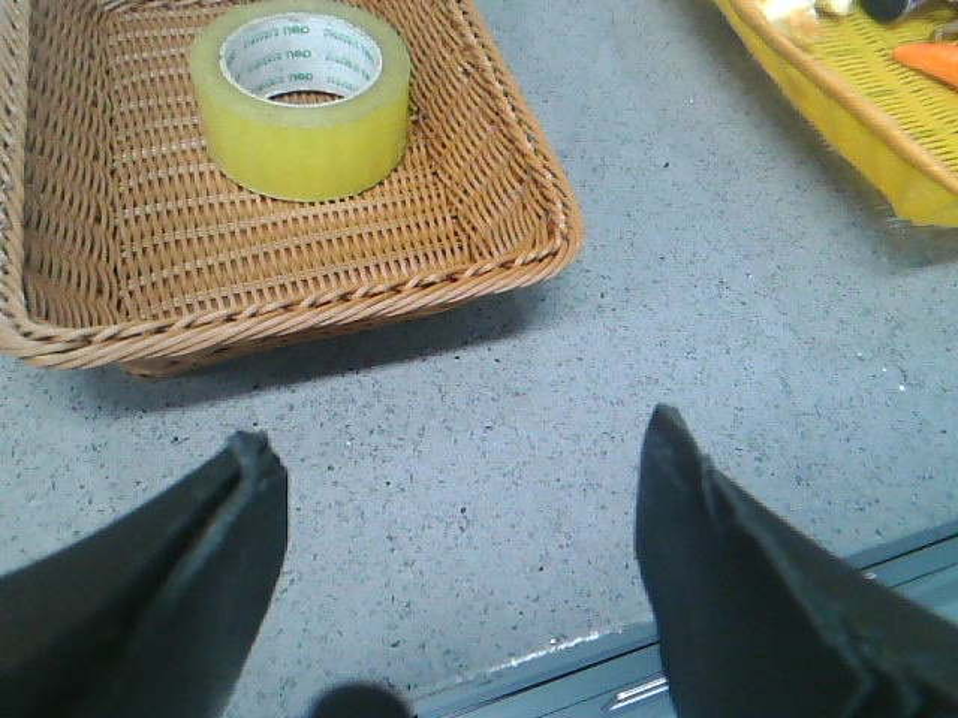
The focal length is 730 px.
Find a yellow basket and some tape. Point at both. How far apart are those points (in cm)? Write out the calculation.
Yellow basket: at (843, 93), depth ≈ 39.4 cm
Tape: at (264, 51), depth ≈ 40.2 cm
Gap in the image plane ≈ 31.2 cm
Depth gap = 40.2 - 39.4 = 0.8 cm
Total distance = √(gap in the image plane² + depth gap²) = √(31.2² + 0.8²) = 31.2 cm
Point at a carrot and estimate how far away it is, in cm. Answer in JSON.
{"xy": [933, 59], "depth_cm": 50.7}
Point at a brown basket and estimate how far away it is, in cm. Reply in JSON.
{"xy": [144, 262], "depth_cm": 35.6}
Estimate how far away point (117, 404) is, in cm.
32.5
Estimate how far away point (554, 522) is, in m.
0.313
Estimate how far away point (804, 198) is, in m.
0.445
